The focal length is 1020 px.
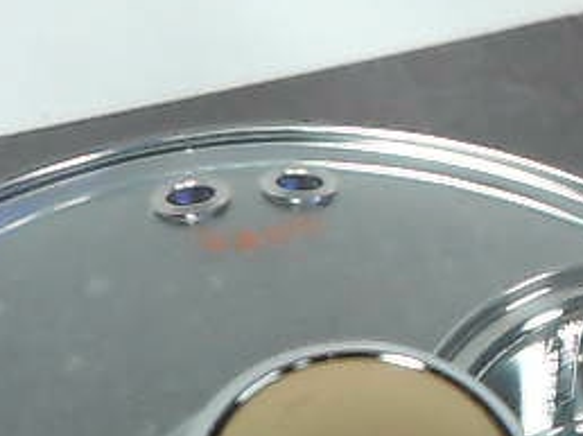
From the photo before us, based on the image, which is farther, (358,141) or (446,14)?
(446,14)

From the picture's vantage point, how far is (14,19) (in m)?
0.802

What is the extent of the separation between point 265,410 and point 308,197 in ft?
0.287

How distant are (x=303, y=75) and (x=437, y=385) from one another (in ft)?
2.524

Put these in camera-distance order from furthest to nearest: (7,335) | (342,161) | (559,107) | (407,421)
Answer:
(559,107)
(342,161)
(7,335)
(407,421)

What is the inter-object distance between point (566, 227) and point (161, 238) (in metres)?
0.075

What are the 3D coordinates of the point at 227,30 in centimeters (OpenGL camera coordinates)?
(-5.0, 14.9, -83.7)

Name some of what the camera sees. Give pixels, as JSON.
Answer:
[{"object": "glass lid", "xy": [73, 319]}]

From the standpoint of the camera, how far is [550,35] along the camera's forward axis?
33.99 inches

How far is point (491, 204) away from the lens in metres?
0.194

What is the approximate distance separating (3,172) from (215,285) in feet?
2.198

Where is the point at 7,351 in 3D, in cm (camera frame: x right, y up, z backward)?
(-4.7, -2.2, -17.3)

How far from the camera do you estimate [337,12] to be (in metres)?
0.845

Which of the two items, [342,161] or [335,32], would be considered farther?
[335,32]

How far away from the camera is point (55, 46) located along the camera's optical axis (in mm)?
820

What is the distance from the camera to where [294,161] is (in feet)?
0.662

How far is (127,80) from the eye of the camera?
0.847 m

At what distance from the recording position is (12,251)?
188 mm
